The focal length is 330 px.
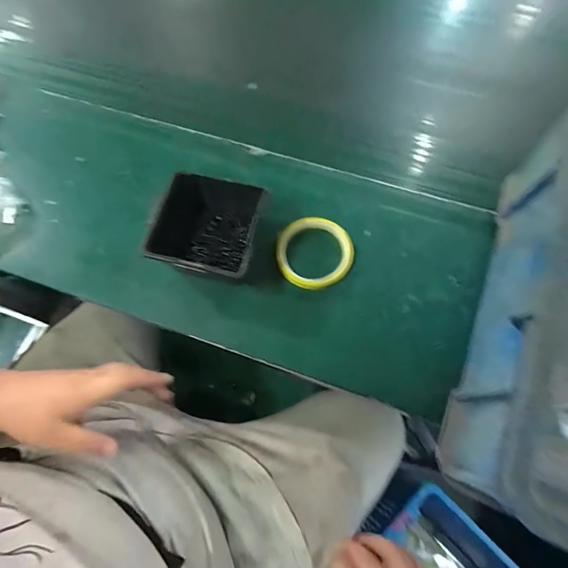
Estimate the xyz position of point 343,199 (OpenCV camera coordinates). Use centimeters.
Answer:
(8.0, -11.3, 46.2)

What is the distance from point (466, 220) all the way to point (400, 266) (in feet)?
0.34

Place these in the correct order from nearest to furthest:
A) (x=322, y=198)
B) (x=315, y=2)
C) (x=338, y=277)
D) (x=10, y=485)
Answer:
(x=10, y=485) → (x=338, y=277) → (x=322, y=198) → (x=315, y=2)

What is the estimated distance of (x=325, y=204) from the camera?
458 mm

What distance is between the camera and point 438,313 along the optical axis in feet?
1.32

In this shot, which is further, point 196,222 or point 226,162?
point 226,162

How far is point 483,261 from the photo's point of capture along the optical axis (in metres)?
0.42

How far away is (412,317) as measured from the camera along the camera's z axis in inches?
15.95

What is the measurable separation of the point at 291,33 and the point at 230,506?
1.37m

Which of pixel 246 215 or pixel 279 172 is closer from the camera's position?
pixel 246 215

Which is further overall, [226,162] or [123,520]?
[226,162]

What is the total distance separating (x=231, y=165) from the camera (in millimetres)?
474

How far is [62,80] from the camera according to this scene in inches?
21.96

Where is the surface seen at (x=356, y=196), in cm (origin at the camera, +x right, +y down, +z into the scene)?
(9.6, -11.7, 46.2)

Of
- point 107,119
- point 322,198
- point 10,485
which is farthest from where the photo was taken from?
point 107,119

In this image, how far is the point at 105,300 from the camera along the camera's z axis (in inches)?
15.40

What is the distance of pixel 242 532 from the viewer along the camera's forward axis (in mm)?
362

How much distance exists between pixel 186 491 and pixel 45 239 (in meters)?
0.37

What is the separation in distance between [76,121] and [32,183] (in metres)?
0.14

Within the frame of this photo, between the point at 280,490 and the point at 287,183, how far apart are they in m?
0.41

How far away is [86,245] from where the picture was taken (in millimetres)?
420

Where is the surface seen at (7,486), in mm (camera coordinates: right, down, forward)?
(-234, 171, 253)

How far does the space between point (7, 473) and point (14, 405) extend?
0.06 metres
